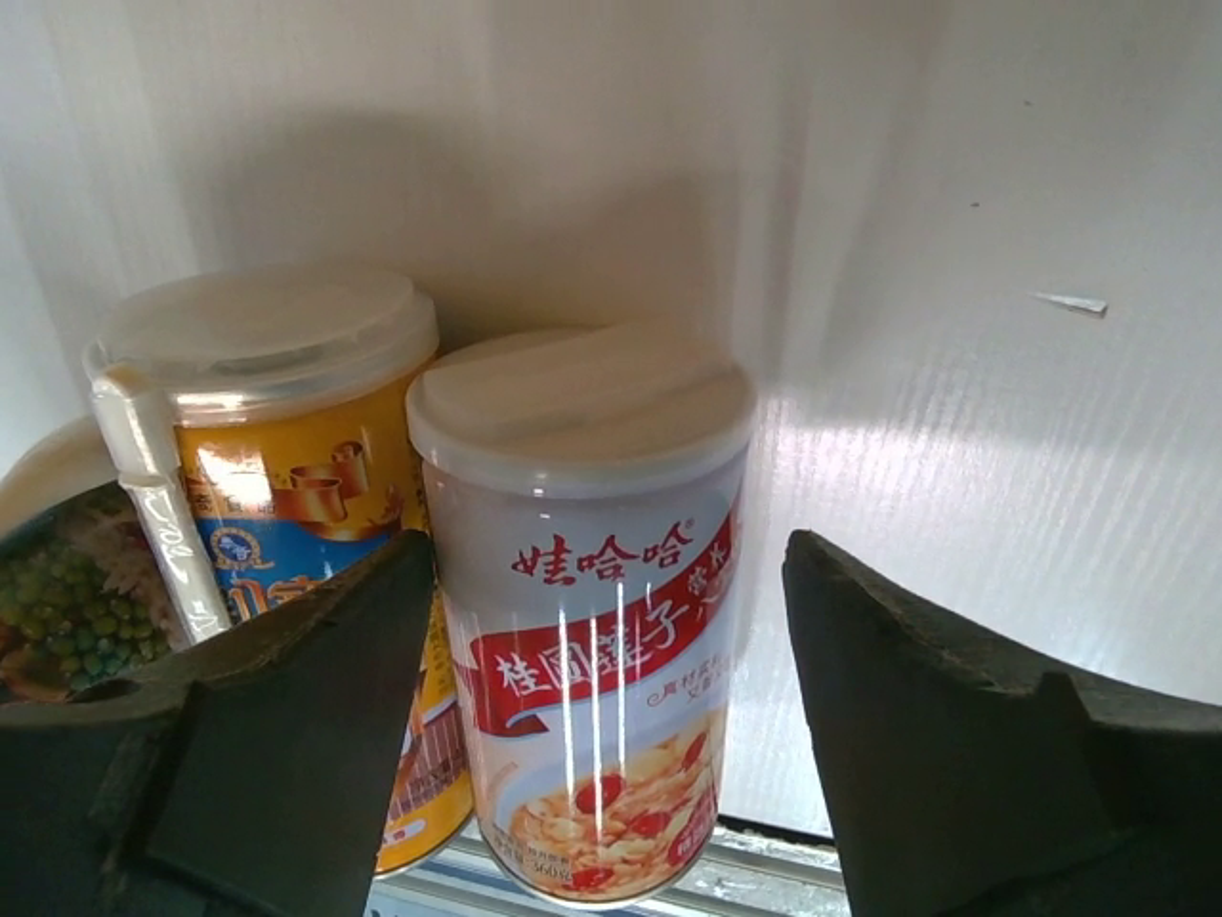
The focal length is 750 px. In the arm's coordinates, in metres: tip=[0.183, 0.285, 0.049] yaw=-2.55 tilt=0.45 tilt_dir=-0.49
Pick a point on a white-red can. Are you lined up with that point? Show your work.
White-red can: pixel (583, 453)
Spot straight below the gripper: (607, 542)
Gap right in the picture ≈ 0.000 m
Gap up in the picture ≈ 0.030 m
Picture right, in the arm's axes = (cos(yaw), sin(yaw)) = (cos(-2.55), sin(-2.55)) = (-0.830, -0.558)
Picture up, in the arm's axes = (-sin(yaw), cos(yaw)) = (0.558, -0.830)
Move = gap right × picture right + gap up × picture up = 0.000 × (-0.830, -0.558) + 0.030 × (0.558, -0.830) = (0.017, -0.025) m
Target = tip + move = (0.183, 0.285) + (0.017, -0.025) = (0.200, 0.260) m
Distance to move = √(0.017² + (-0.025)²) = 0.030 m
Lined up (within 0.02 m)? 0.030 ≥ 0.02, so no
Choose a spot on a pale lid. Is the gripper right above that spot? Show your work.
Pale lid: pixel (625, 409)
Spot straight below the gripper: (607, 542)
Gap right in the picture ≈ 0.004 m
Gap up in the picture ≈ 0.033 m
Picture right, in the arm's axes = (cos(yaw), sin(yaw)) = (cos(-2.55), sin(-2.55)) = (-0.830, -0.558)
Picture up, in the arm's axes = (-sin(yaw), cos(yaw)) = (0.558, -0.830)
Move = gap right × picture right + gap up × picture up = 0.004 × (-0.830, -0.558) + 0.033 × (0.558, -0.830) = (0.015, -0.030) m
Target = tip + move = (0.183, 0.285) + (0.015, -0.030) = (0.198, 0.255) m
Distance to move = √(0.015² + (-0.030)²) = 0.034 m
Lined up (within 0.02 m)? 0.034 ≥ 0.02, so no
